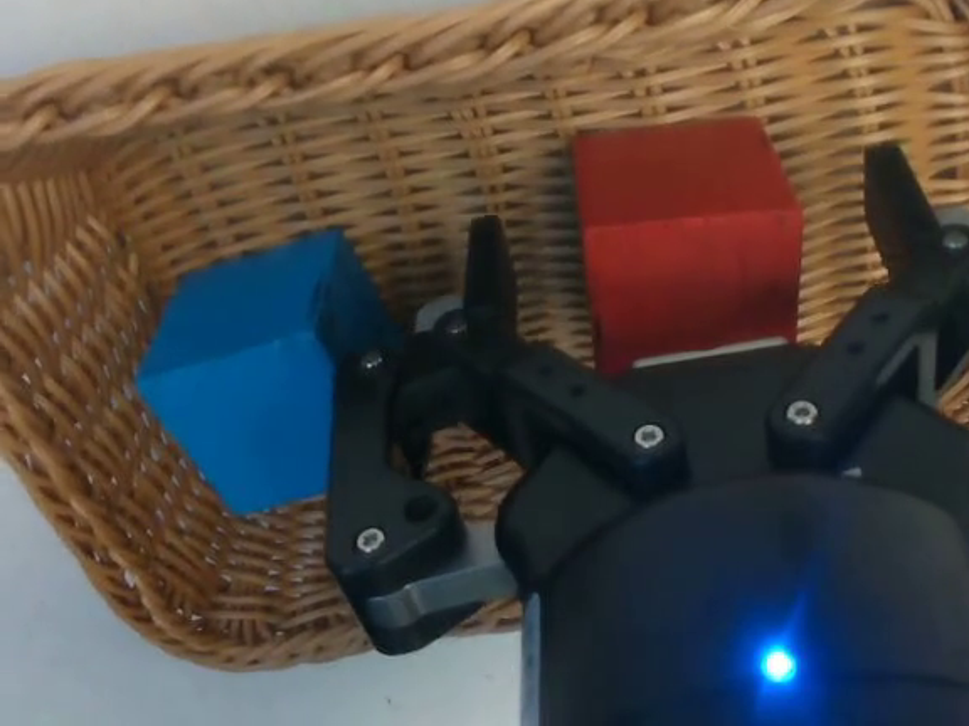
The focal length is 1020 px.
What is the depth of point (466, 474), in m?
0.34
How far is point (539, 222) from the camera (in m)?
0.29
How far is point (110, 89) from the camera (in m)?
0.21
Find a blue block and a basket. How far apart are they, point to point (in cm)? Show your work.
Blue block: pixel (256, 330), depth ≈ 25.1 cm
Basket: pixel (853, 32), depth ≈ 26.0 cm
Offset across the image ≈ 16.6 cm
Depth offset = 26.0 − 25.1 = 0.9 cm
Distance = √(offset across the image² + depth offset²) = √(16.6² + 0.9²) = 16.6 cm
